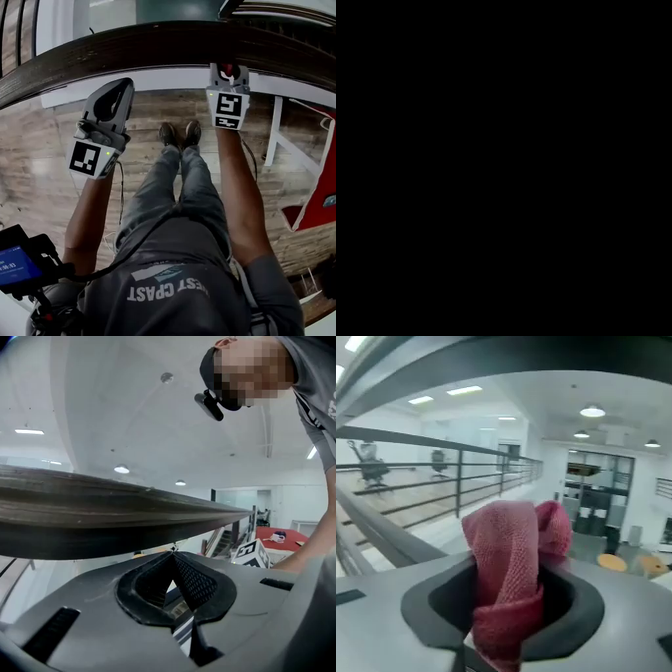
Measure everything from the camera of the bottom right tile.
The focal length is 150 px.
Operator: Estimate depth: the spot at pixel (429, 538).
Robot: 1.386 metres from the camera.
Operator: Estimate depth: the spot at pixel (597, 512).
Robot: 7.488 metres from the camera.
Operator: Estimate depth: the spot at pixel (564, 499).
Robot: 8.047 metres from the camera.
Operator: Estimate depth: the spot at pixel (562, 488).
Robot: 7.657 metres from the camera.
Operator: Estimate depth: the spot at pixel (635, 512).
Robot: 6.380 metres from the camera.
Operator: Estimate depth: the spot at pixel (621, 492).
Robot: 6.722 metres from the camera.
